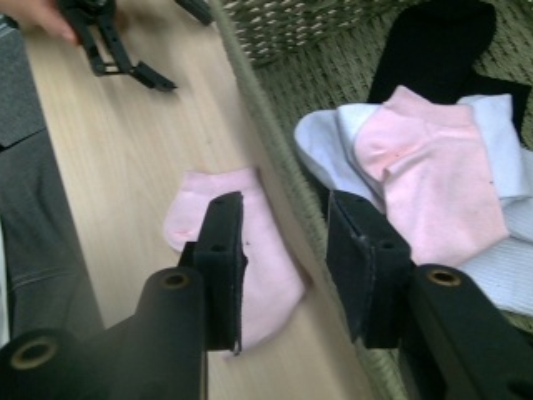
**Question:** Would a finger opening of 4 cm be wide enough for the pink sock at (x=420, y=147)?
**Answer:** no

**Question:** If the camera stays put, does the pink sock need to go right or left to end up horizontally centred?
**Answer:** left

